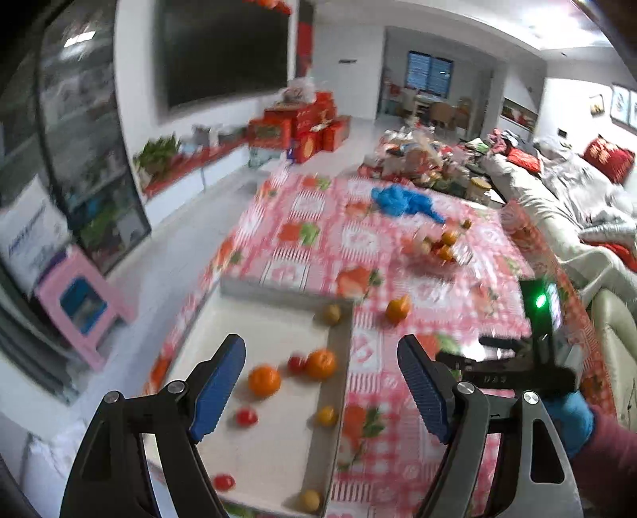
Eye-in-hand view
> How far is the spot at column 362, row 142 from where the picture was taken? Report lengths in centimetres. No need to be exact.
293
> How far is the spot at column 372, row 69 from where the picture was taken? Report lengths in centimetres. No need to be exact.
330
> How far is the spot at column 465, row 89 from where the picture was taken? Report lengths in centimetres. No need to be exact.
396
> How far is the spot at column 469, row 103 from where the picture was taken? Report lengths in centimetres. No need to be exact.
400
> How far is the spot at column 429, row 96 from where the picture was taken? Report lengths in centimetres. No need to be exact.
433
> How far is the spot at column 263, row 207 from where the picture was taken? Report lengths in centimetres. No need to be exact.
55
